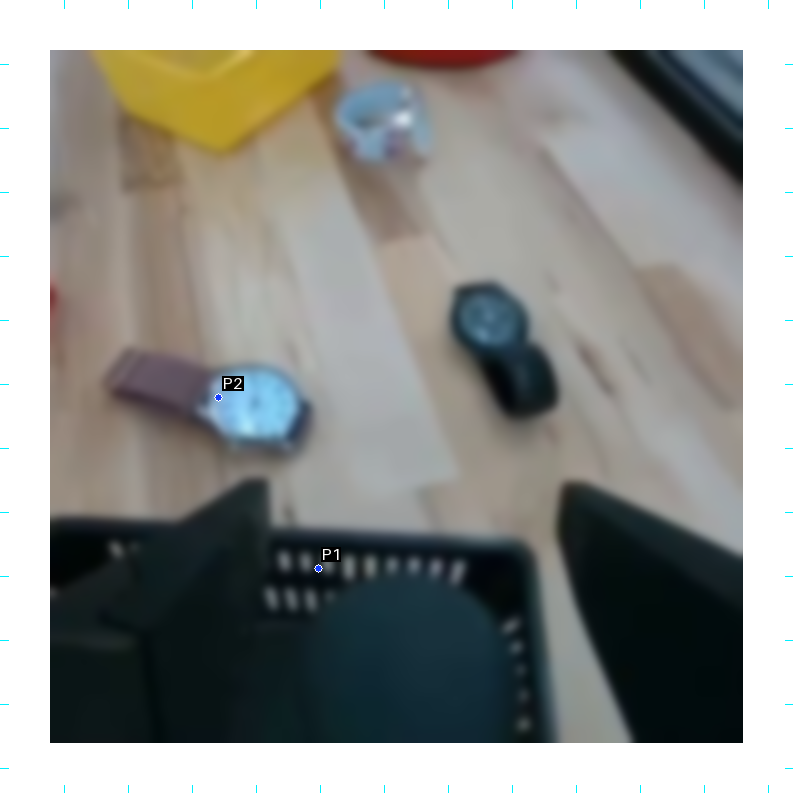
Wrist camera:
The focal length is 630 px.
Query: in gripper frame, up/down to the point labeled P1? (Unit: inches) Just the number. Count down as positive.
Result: 2.6
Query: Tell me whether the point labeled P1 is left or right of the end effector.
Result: left
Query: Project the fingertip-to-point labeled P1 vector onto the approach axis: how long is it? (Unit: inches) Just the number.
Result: 2.9
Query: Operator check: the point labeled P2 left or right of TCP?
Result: left
